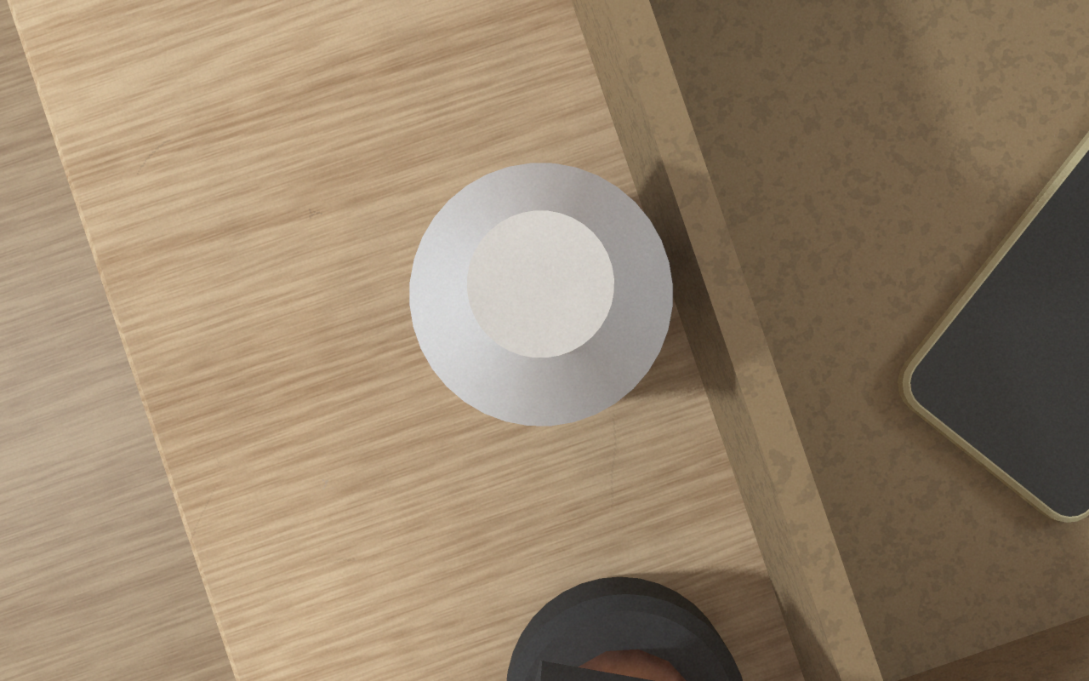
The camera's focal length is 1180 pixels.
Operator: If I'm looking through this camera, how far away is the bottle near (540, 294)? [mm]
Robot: Around 241 mm.
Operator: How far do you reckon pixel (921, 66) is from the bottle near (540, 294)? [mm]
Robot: It comes to 198 mm.
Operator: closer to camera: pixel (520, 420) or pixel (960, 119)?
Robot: The closer one is pixel (520, 420).
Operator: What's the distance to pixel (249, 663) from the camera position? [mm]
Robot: I'd estimate 378 mm.
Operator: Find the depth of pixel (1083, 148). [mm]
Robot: It's 370 mm away.
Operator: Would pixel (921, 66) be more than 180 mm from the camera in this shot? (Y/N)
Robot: Y
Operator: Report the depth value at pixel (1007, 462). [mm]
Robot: Around 367 mm.
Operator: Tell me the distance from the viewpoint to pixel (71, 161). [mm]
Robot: 380 mm or so.
